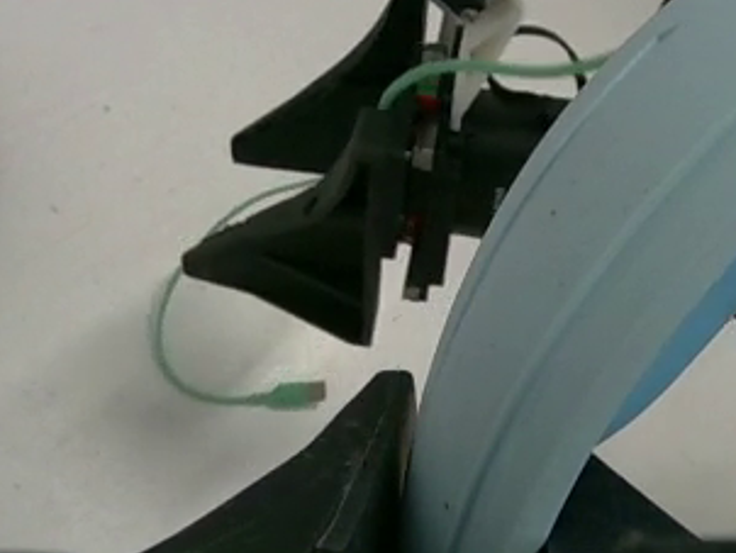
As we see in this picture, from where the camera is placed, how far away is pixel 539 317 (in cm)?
8.8

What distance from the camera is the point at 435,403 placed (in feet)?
0.340

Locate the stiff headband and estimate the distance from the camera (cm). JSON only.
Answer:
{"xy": [734, 103], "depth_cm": 8.3}

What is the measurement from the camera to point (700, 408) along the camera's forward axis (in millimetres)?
660

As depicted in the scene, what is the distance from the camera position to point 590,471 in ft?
0.316

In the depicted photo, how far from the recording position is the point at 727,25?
0.093 metres

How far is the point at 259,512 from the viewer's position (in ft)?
0.300

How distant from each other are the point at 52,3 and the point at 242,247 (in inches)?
12.80

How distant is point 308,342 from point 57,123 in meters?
0.193

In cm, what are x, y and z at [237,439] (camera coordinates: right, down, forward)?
(-7.2, 9.2, 54.9)

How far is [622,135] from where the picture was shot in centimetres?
9.4

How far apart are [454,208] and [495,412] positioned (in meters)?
0.245

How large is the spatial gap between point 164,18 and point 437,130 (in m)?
0.370

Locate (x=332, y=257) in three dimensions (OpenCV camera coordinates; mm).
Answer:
(-12, -7, 347)

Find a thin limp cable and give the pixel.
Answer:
(291, 395)

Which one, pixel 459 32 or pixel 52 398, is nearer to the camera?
pixel 459 32

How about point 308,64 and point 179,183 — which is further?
point 308,64

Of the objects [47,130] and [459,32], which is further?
[47,130]

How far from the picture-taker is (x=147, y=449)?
20.95 inches
